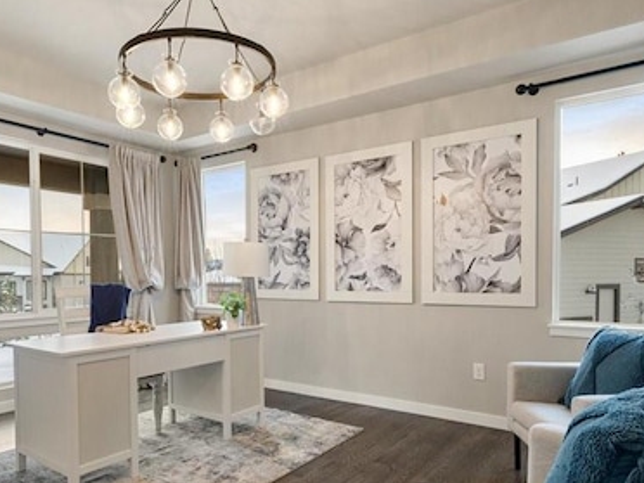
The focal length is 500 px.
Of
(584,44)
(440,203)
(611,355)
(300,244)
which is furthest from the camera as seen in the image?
(300,244)

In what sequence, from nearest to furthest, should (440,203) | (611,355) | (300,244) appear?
(611,355), (440,203), (300,244)

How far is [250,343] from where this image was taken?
141 inches

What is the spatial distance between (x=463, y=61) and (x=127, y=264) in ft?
11.5

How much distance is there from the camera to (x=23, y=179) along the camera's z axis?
433 centimetres

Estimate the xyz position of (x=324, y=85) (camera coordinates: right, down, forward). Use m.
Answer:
(0.00, -1.25, 4.16)

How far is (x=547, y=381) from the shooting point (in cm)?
281

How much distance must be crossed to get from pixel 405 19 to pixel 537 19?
80 cm

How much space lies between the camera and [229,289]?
393cm

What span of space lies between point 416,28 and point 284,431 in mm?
2986

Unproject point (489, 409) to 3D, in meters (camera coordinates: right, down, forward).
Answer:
(1.22, 1.25, 3.75)

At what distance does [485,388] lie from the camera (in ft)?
12.4

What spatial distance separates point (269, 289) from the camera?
495cm

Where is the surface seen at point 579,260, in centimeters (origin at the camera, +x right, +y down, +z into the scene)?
(176, 14, 364)

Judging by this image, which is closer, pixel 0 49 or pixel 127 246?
pixel 0 49

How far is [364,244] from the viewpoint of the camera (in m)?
4.40

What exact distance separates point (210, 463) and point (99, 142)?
3427mm

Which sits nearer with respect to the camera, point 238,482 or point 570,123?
point 238,482

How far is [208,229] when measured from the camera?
5.65 m

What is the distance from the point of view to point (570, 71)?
3595 millimetres

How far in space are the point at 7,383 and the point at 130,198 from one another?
204cm

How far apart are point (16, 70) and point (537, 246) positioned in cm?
411
